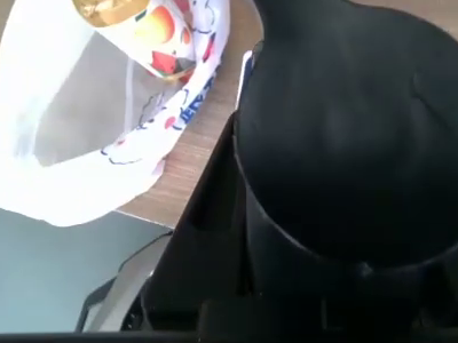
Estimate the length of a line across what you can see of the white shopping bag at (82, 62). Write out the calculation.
Physical span ≈ 18.7 cm
Endpoints: (3, 38), (203, 100)
Span in the image = √((203 - 3)² + (100 - 38)²) = 209 px
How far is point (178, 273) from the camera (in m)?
0.074
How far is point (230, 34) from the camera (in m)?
0.419
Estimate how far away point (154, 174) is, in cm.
38.5
